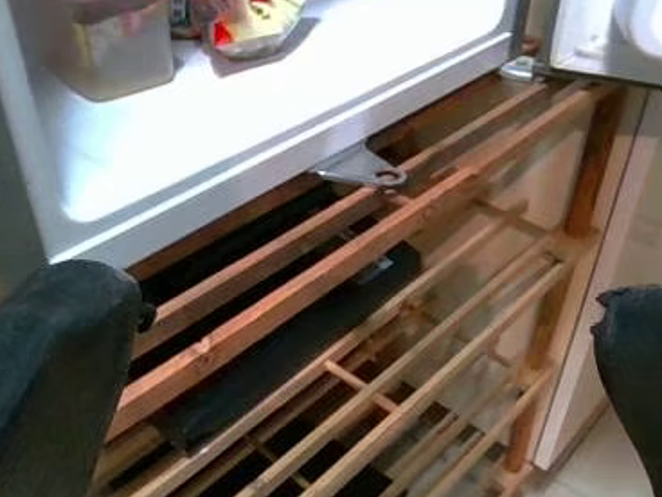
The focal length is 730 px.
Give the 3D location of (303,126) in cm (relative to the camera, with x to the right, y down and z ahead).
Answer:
(-1.6, -6.8, 40.2)

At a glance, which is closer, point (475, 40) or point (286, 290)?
point (286, 290)

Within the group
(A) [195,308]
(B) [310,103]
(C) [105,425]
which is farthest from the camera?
(B) [310,103]

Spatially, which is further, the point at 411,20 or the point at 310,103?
the point at 411,20

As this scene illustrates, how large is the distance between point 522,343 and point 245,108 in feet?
1.649

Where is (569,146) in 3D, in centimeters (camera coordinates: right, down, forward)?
(20.4, -8.7, 62.3)

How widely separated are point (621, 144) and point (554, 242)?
122 mm

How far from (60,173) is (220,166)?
77 mm

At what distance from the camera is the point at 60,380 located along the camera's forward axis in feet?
0.240

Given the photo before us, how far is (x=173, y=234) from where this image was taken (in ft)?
1.161

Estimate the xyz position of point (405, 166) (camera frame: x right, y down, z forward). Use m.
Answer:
(0.045, -0.050, 0.440)

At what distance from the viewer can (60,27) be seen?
0.379m

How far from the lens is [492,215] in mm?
599

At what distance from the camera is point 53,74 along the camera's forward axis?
16.29 inches

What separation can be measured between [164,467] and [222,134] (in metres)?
0.177

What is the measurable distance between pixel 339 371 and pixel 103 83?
0.754 feet

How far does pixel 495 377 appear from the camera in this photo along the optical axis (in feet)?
2.691

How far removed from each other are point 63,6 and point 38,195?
0.431 feet

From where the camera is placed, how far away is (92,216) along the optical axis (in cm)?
31.7

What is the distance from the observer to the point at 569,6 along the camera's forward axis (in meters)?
0.490

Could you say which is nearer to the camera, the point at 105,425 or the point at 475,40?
the point at 105,425

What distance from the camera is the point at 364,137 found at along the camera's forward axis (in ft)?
1.461

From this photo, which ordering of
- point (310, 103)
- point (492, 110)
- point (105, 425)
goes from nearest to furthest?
point (105, 425) < point (310, 103) < point (492, 110)
